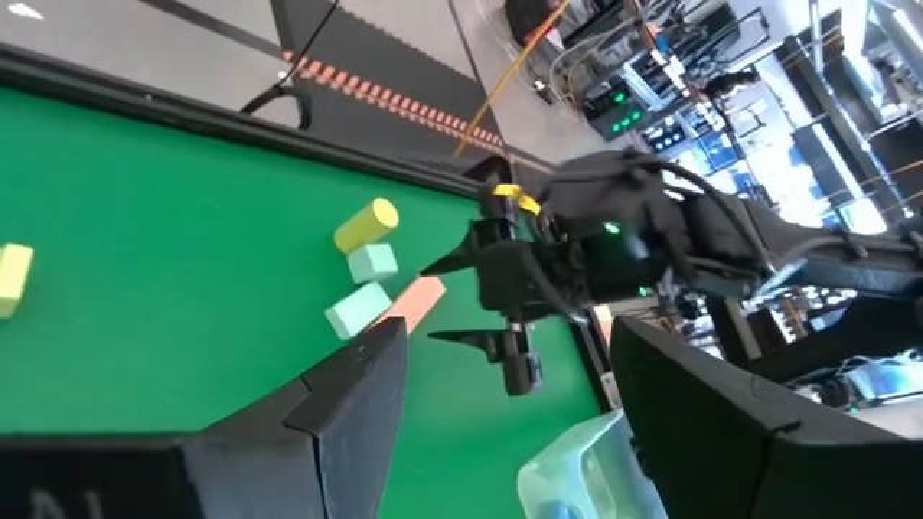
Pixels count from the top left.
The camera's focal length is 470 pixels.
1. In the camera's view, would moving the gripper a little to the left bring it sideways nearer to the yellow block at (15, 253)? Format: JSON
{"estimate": "yes"}
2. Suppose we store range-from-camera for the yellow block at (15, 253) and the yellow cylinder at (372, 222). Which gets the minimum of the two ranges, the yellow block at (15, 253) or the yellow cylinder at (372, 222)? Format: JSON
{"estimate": "the yellow block"}
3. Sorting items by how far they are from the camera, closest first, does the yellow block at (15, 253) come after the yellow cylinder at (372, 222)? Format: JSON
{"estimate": "no"}
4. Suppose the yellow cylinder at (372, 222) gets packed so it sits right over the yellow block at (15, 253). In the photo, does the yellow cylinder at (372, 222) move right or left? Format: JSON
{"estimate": "left"}
